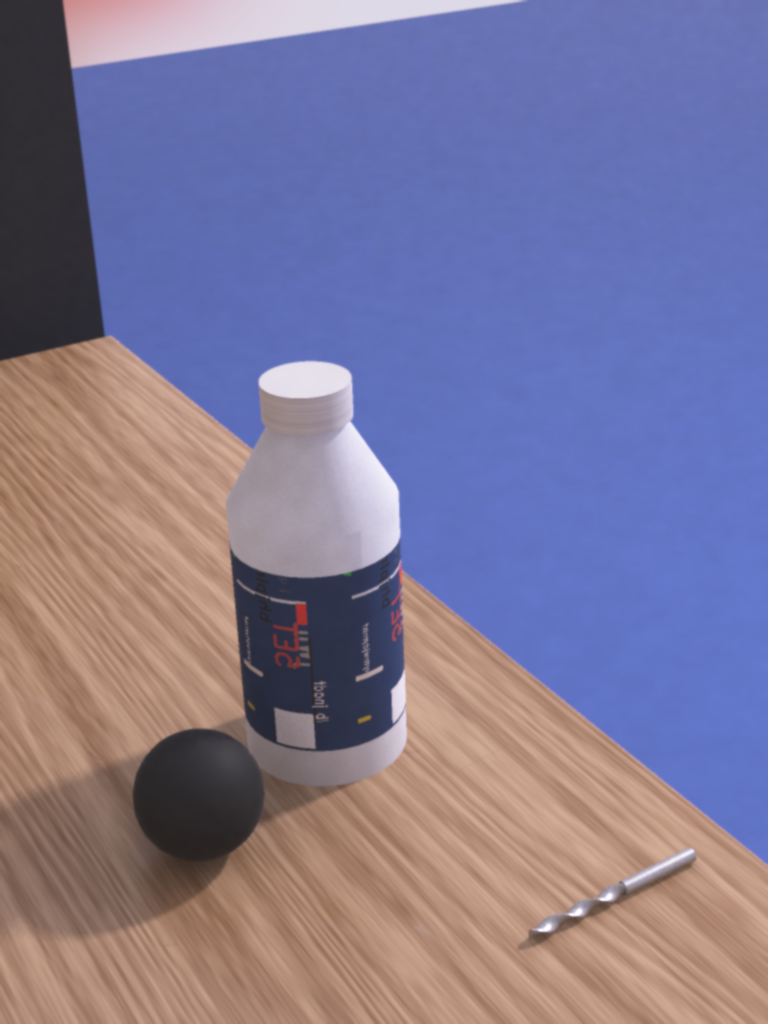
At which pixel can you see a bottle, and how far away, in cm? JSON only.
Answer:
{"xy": [317, 586], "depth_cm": 51.4}

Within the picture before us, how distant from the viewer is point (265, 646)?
0.53 m

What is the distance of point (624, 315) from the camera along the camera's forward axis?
2.92m

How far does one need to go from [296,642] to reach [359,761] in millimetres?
54

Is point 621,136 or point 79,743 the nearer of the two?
point 79,743

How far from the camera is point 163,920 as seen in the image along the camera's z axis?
49.4 cm

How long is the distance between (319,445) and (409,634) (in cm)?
15.1

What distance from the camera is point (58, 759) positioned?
571 millimetres

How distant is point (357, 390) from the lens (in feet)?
8.72

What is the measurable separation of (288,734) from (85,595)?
165 mm

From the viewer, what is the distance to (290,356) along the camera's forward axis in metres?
2.80

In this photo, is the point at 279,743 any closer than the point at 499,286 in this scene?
Yes

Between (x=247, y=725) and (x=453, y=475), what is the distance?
1.81 m

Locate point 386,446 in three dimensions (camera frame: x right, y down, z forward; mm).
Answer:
(4, -102, 2462)

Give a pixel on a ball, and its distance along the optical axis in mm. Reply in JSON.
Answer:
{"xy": [198, 794], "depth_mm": 494}

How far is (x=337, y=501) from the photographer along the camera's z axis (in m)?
0.51

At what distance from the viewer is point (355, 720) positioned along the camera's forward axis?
0.54 metres

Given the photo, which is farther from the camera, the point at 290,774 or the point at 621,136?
the point at 621,136

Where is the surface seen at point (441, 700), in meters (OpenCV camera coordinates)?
(0.022, 0.071, 0.595)
